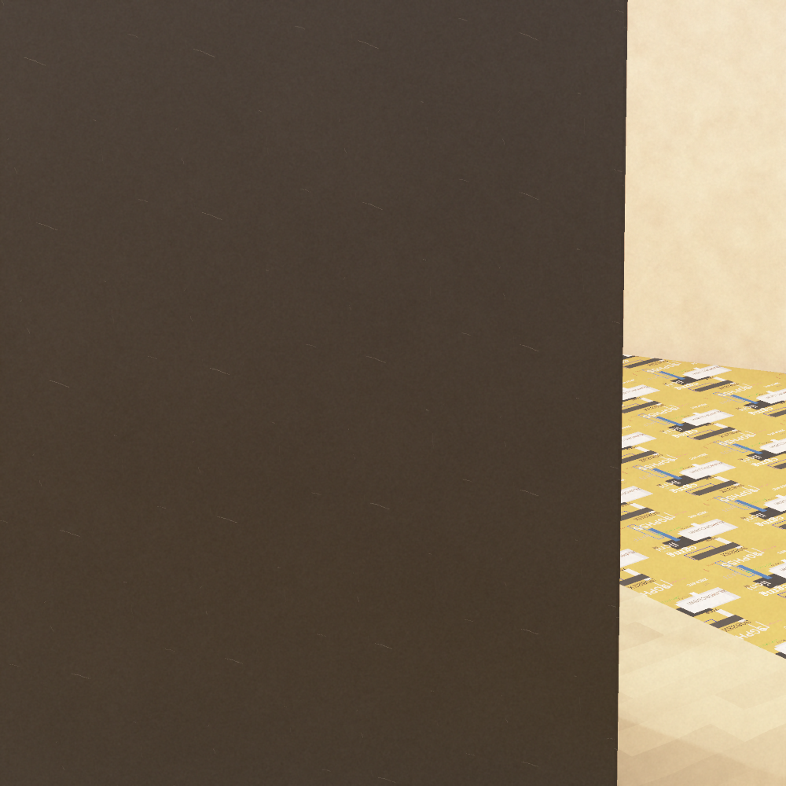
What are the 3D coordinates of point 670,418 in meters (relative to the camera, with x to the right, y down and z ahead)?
(0.505, 0.047, 3.820)

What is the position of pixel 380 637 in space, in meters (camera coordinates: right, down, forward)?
(-0.006, 0.126, 1.085)

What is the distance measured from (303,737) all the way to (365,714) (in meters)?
0.035

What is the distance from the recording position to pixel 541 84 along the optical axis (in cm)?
101.1

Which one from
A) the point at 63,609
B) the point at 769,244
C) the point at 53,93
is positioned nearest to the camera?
the point at 53,93

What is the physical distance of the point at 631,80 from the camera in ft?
13.196

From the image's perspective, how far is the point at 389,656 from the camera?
1090mm

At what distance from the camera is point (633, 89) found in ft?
13.207

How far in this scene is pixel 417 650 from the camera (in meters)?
1.091

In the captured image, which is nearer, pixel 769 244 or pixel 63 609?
pixel 63 609

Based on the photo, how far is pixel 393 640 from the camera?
1.087 metres

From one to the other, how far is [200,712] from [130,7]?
36.2cm

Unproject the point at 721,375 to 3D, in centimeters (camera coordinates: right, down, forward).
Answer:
(63.6, -3.4, 405.6)

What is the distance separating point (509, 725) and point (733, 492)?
94.37 inches

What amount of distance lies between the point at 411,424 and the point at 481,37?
0.196 meters

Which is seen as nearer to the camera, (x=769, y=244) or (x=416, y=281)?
(x=416, y=281)

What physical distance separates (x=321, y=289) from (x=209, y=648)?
19.6 centimetres

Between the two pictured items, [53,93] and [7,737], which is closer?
[53,93]

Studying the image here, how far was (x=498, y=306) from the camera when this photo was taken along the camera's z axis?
104.2cm

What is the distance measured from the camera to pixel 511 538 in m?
1.082

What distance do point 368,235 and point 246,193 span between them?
63 millimetres

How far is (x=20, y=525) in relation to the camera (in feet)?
3.380

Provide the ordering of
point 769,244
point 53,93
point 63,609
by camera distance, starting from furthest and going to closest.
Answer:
point 769,244 > point 63,609 > point 53,93
